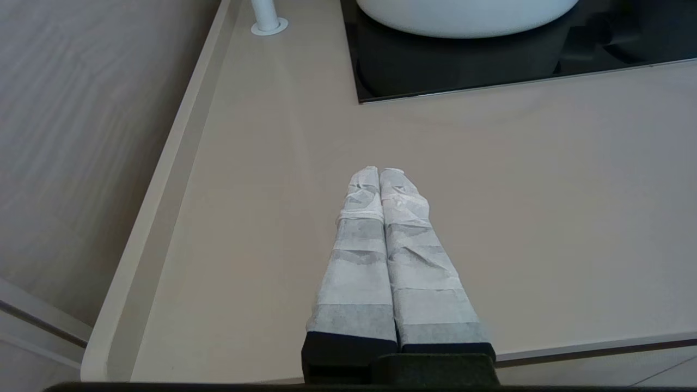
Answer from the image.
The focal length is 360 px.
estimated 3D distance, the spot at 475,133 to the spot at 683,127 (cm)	18.8
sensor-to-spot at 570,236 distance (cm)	27.1
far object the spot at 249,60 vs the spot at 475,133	spot at 249,60
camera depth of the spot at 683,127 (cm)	32.5
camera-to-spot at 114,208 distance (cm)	32.7
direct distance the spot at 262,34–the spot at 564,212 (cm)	45.8
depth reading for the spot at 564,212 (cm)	28.5
